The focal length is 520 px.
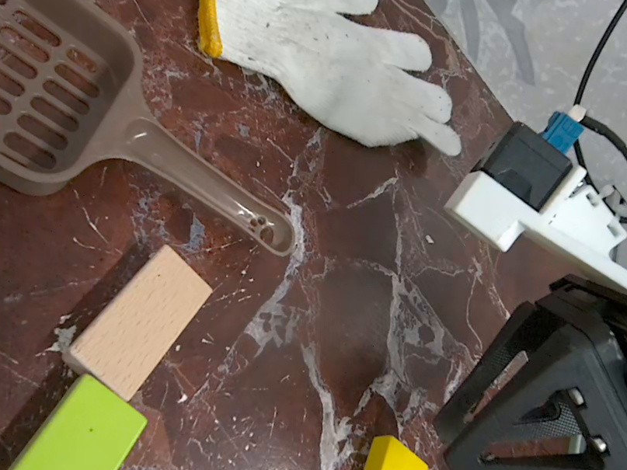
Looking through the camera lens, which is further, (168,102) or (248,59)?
(248,59)

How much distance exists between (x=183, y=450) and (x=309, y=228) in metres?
0.134

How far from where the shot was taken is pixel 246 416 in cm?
24.2

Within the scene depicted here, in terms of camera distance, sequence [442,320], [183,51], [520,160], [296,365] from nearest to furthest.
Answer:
[520,160] → [296,365] → [183,51] → [442,320]

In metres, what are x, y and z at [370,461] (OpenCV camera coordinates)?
(0.029, 0.111, 0.268)

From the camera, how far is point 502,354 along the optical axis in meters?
0.260

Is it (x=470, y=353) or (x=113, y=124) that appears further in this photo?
(x=470, y=353)

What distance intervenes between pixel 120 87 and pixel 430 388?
0.234m

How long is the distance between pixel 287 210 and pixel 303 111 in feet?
0.230

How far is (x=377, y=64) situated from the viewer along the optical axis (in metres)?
0.386

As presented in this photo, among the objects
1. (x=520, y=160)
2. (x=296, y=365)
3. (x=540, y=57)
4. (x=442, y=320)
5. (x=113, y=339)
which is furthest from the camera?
(x=540, y=57)

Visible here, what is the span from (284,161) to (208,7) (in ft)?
0.299

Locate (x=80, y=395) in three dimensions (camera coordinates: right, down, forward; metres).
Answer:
(-0.086, 0.056, 0.190)

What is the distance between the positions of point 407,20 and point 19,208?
0.344m

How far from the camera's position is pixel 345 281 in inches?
12.07

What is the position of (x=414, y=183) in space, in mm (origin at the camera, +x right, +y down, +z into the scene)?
(73, -34, 378)

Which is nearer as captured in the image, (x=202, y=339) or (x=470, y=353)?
(x=202, y=339)

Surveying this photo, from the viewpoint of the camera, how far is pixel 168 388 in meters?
0.225

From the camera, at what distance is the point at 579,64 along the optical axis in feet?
1.748

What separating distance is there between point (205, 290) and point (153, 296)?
2.4cm

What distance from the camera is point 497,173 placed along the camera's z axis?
0.228 metres

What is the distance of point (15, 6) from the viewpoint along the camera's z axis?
239 millimetres

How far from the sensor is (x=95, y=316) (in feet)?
0.715
